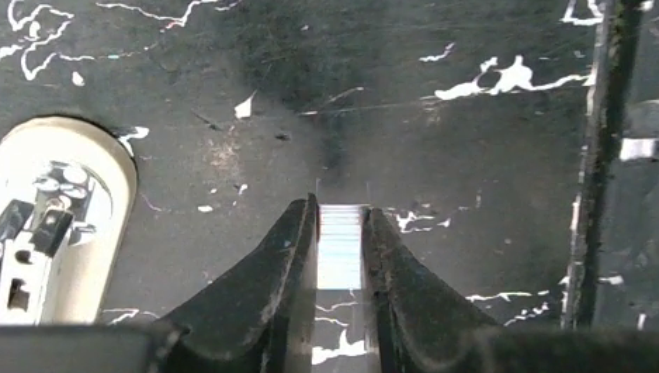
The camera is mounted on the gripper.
At what distance from the camera does the surface at [377, 133] appear?
[A] 0.325 meters [B] 0.170 meters
B
The surface at [419, 323] or the surface at [309, 287]: which one is nearer the camera?
[A] the surface at [309, 287] [B] the surface at [419, 323]
B
depth of the surface at [266, 244]
[A] 0.113 meters [B] 0.205 meters
A
